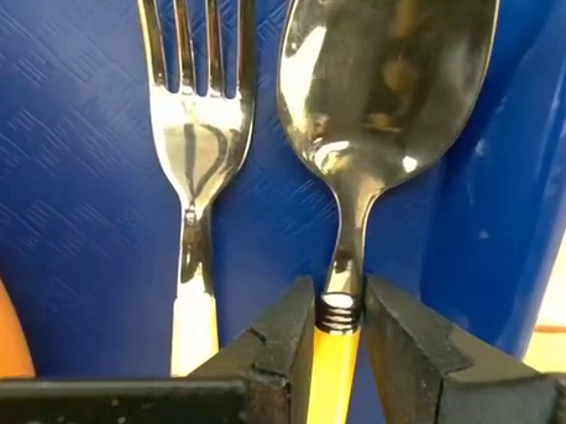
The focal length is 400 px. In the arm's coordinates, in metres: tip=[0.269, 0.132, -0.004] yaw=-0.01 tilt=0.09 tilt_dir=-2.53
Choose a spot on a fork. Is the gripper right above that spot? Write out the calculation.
Fork: at (202, 122)
Spot straight below the gripper: (341, 292)
Error right in the picture ≈ -0.034 m
Error up in the picture ≈ 0.045 m
Picture right, in the arm's axes = (cos(yaw), sin(yaw)) = (cos(-0.01), sin(-0.01)) = (1.000, -0.010)
Picture up, in the arm's axes = (-sin(yaw), cos(yaw)) = (0.010, 1.000)
Move = error right × picture right + error up × picture up = -0.034 × (1.000, -0.010) + 0.045 × (0.010, 1.000) = (-0.034, 0.045) m
Goal = tip + move = (0.269, 0.132) + (-0.034, 0.045) = (0.235, 0.177) m
Distance to move = √((-0.034)² + 0.045²) = 0.056 m
Lined up (within 0.02 m)? 0.056 ≥ 0.02, so no
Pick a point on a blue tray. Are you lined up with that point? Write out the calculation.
Blue tray: at (26, 129)
Spot straight below the gripper: (341, 292)
Error right in the picture ≈ -0.076 m
Error up in the picture ≈ 0.043 m
Picture right, in the arm's axes = (cos(yaw), sin(yaw)) = (cos(-0.01), sin(-0.01)) = (1.000, -0.010)
Picture up, in the arm's axes = (-sin(yaw), cos(yaw)) = (0.010, 1.000)
Move = error right × picture right + error up × picture up = -0.076 × (1.000, -0.010) + 0.043 × (0.010, 1.000) = (-0.076, 0.044) m
Goal = tip + move = (0.269, 0.132) + (-0.076, 0.044) = (0.193, 0.176) m
Distance to move = √((-0.076)² + 0.044²) = 0.088 m
Lined up (within 0.02 m)? 0.088 ≥ 0.02, so no
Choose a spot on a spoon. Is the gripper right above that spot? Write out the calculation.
Spoon: at (386, 57)
Spot straight below the gripper: (341, 292)
Error right in the picture ≈ 0.007 m
Error up in the picture ≈ 0.059 m
Picture right, in the arm's axes = (cos(yaw), sin(yaw)) = (cos(-0.01), sin(-0.01)) = (1.000, -0.010)
Picture up, in the arm's axes = (-sin(yaw), cos(yaw)) = (0.010, 1.000)
Move = error right × picture right + error up × picture up = 0.007 × (1.000, -0.010) + 0.059 × (0.010, 1.000) = (0.008, 0.059) m
Goal = tip + move = (0.269, 0.132) + (0.008, 0.059) = (0.277, 0.191) m
Distance to move = √(0.008² + 0.059²) = 0.060 m
Lined up (within 0.02 m)? 0.060 ≥ 0.02, so no
